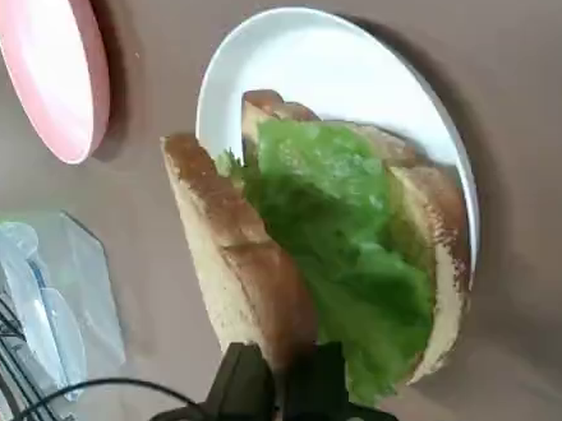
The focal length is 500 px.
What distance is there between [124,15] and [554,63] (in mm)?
302

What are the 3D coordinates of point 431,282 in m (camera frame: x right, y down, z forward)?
(0.054, 0.026, 0.175)

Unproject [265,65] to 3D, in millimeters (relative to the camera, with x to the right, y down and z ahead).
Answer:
(-8, -75, 256)

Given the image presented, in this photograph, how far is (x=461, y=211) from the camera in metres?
0.178

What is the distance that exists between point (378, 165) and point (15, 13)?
0.441 meters

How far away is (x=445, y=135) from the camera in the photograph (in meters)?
0.178

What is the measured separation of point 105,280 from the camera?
58.1 centimetres

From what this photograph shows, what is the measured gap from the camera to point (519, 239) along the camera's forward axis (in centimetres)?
18.8

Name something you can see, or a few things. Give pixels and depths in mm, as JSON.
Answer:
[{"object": "white plate", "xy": [309, 65], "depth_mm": 234}]

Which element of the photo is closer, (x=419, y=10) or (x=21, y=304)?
(x=419, y=10)

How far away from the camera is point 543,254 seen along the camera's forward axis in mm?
182

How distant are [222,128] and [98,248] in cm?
33.6

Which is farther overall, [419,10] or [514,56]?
[419,10]

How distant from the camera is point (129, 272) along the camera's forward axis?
20.89 inches

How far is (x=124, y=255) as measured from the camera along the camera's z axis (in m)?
0.523

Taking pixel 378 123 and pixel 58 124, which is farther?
pixel 58 124

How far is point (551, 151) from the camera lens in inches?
6.62

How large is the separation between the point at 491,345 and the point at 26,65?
49.7 centimetres
